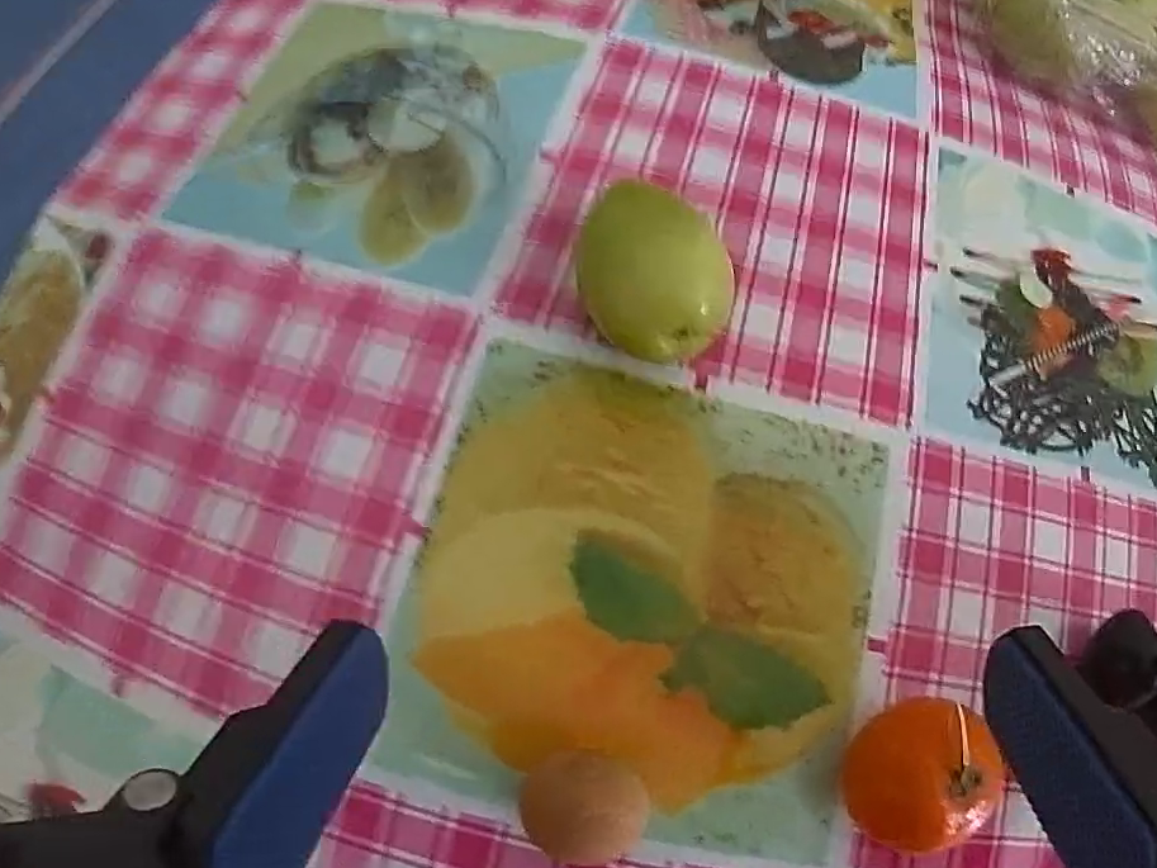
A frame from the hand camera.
How wide is the green fruit at (654,271) where the fingers would close on it? -> 1.7 inches
How far is the green fruit at (654,271) from where the picture was taken? -> 7.3 inches
What's the distance from my viewpoint to the small brown fruit at (584,804)? -> 5.6 inches
Guess how far the tabletop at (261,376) is from the lens. -> 7.5 inches
Taking depth into account, what's the distance between the green fruit at (654,271) and the tangerine at (923,772)? -> 5.1 inches
